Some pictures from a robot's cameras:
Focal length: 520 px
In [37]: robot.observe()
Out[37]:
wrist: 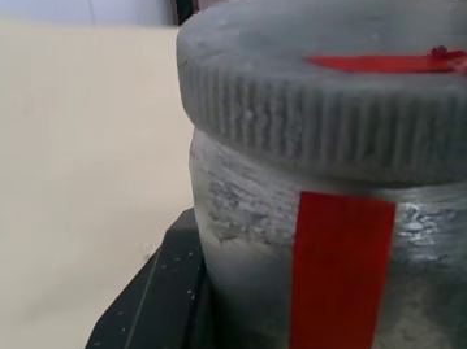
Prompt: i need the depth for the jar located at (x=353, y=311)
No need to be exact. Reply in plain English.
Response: The estimated depth of the jar located at (x=353, y=311) from the camera is 2 in.

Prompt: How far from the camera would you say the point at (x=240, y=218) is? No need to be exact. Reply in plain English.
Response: The point at (x=240, y=218) is at a depth of 2 in.

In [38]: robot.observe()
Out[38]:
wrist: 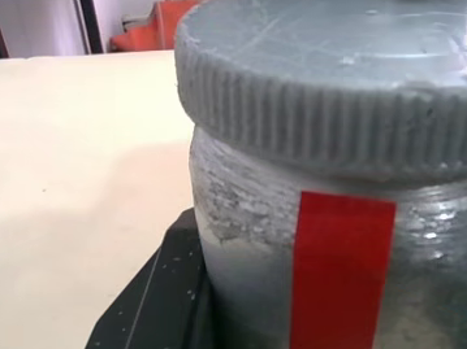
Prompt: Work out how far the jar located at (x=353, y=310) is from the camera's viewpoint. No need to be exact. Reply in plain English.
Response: The jar located at (x=353, y=310) appears at a camera distance of 2 in.

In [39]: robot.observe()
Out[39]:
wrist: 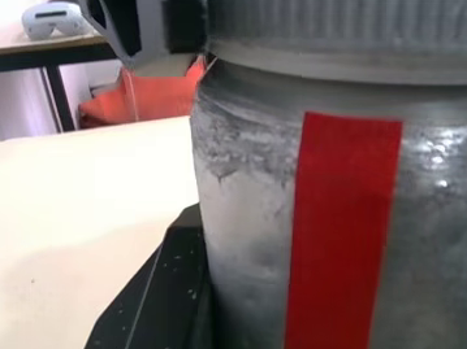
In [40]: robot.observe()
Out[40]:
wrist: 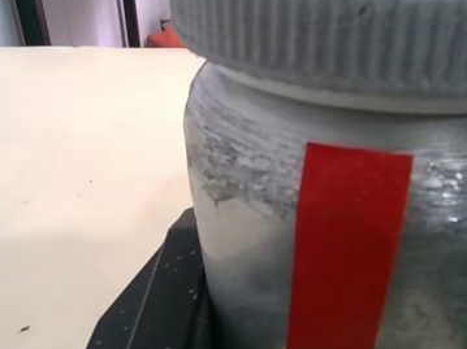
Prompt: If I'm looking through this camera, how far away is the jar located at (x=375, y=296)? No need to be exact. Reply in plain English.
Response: The jar located at (x=375, y=296) sits 2 in from the camera.

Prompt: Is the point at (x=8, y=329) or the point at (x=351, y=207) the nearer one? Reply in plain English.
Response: When the point at (x=8, y=329) and the point at (x=351, y=207) are compared by distance to the camera, the closer is the point at (x=351, y=207).

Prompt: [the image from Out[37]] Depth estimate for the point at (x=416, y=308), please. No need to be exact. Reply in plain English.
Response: Measured from the camera, the point at (x=416, y=308) is 2 in away.

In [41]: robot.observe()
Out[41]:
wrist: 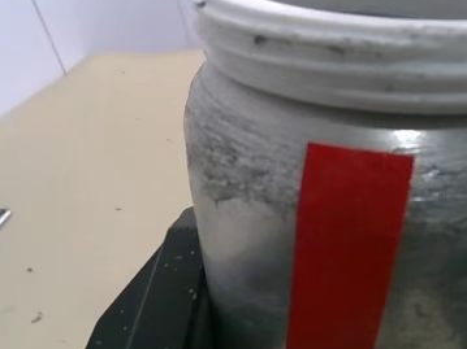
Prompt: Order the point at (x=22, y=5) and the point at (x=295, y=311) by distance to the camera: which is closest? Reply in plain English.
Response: In this photo, of the point at (x=22, y=5) and the point at (x=295, y=311), the one closer to the camera is the point at (x=295, y=311).

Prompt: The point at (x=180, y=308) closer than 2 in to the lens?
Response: no

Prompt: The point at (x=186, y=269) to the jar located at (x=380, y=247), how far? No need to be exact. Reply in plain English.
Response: The distance from the point at (x=186, y=269) to the jar located at (x=380, y=247) is 1 in.

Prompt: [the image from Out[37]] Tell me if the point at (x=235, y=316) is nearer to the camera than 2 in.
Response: no

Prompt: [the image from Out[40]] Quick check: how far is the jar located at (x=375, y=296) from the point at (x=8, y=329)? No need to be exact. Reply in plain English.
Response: Going straight from the jar located at (x=375, y=296) to the point at (x=8, y=329) covers 8 in.

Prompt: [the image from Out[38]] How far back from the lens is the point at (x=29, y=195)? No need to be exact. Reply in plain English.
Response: In camera coordinates, the point at (x=29, y=195) has a depth of 13 in.

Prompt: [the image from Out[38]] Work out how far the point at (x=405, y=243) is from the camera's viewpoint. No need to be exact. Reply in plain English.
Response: In camera coordinates, the point at (x=405, y=243) has a depth of 2 in.

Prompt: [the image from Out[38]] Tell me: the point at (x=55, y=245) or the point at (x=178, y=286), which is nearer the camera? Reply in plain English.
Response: Looking at the point at (x=55, y=245) and the point at (x=178, y=286), the camera sits closer to the point at (x=178, y=286).

